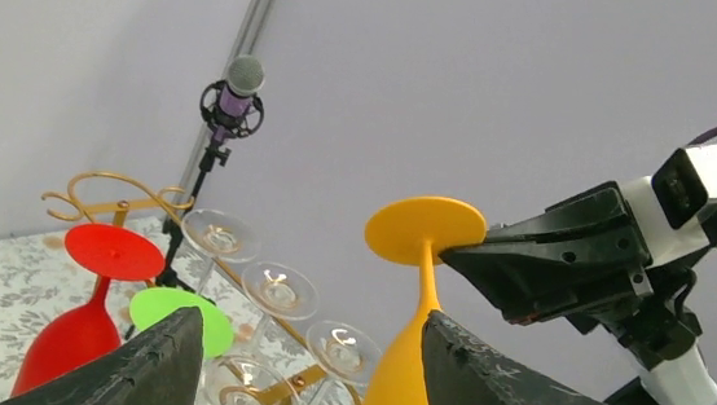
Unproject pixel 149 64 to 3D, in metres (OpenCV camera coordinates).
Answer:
(-0.348, -0.229, 0.915)

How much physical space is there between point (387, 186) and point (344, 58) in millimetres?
237

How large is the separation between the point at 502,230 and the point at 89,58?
0.708 meters

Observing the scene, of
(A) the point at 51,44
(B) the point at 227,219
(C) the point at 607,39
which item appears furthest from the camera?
(C) the point at 607,39

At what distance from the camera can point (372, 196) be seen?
99.4 centimetres

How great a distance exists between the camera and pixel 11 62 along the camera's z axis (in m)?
0.719

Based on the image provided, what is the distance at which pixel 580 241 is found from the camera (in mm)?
364

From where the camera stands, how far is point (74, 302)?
0.810 m

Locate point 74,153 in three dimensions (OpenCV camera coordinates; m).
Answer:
(-0.470, -0.082, 0.890)

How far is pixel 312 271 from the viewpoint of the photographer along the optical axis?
3.481 ft

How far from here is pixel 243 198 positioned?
112.0 centimetres

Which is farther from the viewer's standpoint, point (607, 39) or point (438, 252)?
point (607, 39)

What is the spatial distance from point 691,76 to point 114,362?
2.801ft

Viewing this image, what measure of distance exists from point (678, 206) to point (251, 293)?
1.004 ft

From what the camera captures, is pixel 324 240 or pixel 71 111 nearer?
pixel 71 111

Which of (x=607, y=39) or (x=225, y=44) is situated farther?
(x=225, y=44)

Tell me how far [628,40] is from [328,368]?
2.142ft

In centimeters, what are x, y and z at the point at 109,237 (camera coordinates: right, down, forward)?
(-19.5, 2.7, 41.8)

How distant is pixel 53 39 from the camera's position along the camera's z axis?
0.754 metres

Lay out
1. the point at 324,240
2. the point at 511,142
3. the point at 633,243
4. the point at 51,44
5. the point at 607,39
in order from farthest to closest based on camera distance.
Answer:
the point at 324,240 > the point at 511,142 > the point at 607,39 > the point at 51,44 > the point at 633,243

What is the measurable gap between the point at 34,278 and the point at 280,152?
0.483m

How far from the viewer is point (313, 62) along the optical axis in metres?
1.025

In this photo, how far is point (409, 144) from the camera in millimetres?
956
